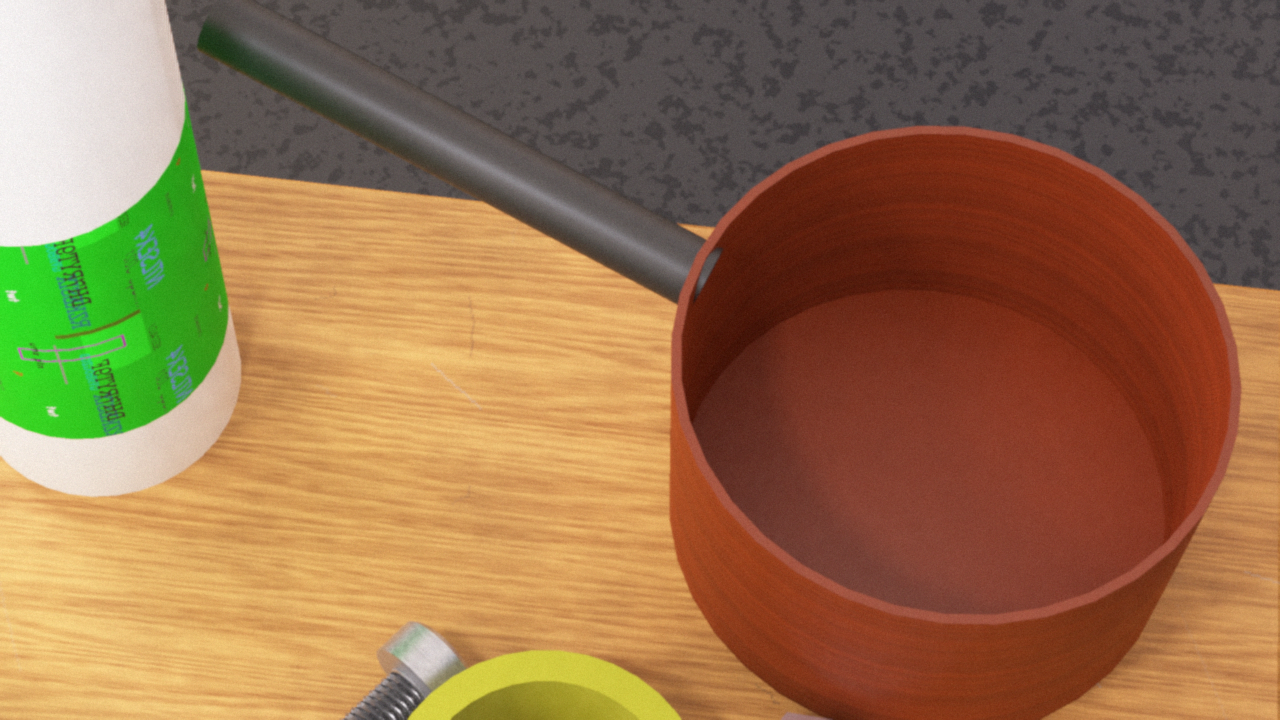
spatial distance the pot near 882,390 to the surface at 171,225 (mm): 253
nearer item, the surface at 1096,154 vs the surface at 171,225: surface at 171,225
camera depth of the surface at 655,411 (mm): 918
the pot near 882,390 observed depth (mm): 919
the surface at 222,76–the surface at 1096,154 distance (mm): 588
